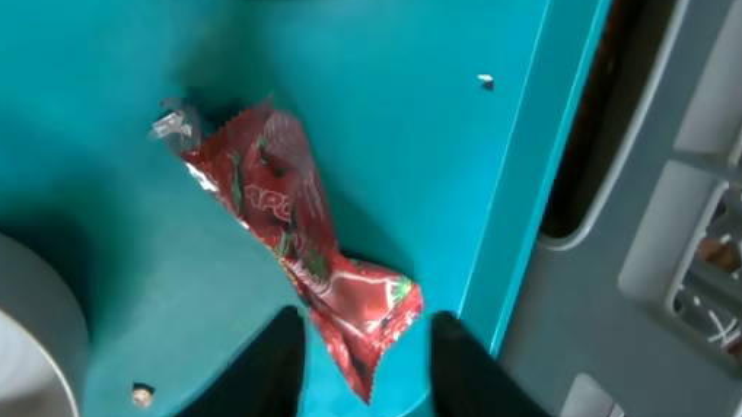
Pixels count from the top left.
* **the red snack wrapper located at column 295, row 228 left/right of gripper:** left
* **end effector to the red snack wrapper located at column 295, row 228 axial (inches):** 1.7
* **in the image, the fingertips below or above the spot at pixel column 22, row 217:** below
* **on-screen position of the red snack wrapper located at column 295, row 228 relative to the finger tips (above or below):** above
